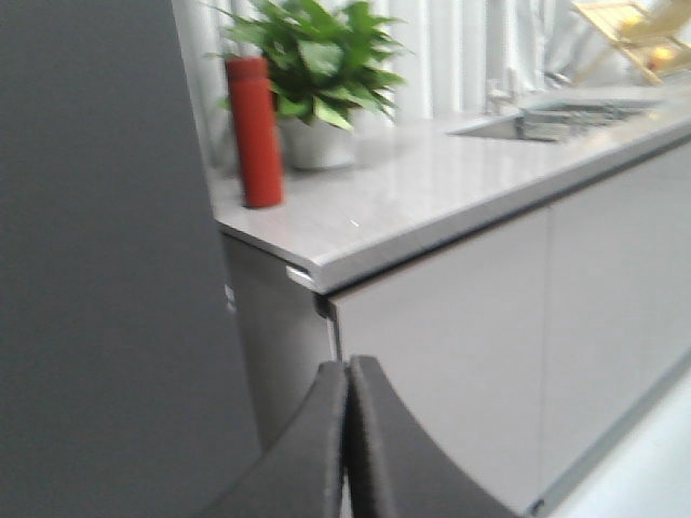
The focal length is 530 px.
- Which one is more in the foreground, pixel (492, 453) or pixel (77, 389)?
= pixel (77, 389)
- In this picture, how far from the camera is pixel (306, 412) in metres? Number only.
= 0.09
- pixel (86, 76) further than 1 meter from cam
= No.
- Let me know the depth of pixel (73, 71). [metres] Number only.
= 0.47
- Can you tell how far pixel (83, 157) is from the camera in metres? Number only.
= 0.49
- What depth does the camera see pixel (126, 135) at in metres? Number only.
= 0.51
